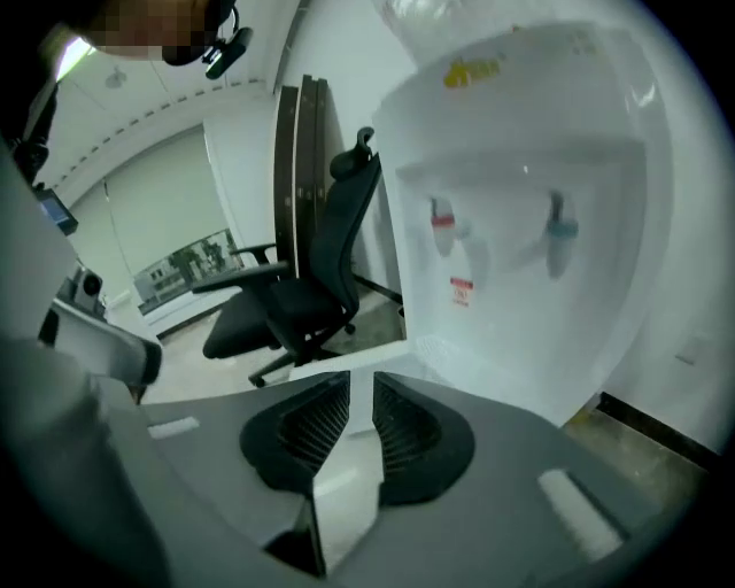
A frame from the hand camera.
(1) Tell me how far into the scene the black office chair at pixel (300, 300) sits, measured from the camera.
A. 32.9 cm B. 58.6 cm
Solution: B
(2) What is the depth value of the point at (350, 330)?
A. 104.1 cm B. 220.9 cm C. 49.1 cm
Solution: A
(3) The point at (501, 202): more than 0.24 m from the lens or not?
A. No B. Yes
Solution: A
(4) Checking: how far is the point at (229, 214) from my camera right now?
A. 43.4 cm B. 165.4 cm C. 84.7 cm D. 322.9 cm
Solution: B
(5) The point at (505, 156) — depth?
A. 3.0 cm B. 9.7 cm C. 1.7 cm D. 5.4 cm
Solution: B
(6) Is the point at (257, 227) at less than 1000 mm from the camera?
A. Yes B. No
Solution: B
